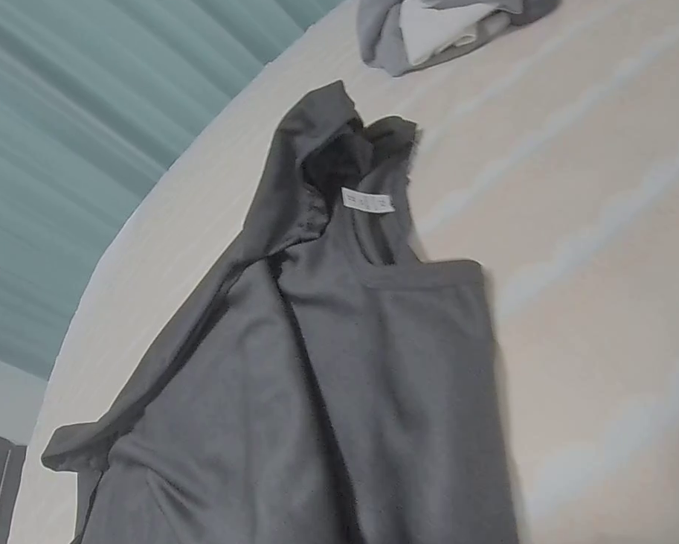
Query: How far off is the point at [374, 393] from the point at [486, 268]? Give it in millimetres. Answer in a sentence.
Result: It's about 78 mm.
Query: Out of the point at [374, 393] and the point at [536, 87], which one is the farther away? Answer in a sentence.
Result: The point at [536, 87] is farther.
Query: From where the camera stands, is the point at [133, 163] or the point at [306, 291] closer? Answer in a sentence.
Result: The point at [306, 291] is closer to the camera.
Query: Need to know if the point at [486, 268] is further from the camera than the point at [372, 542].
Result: Yes
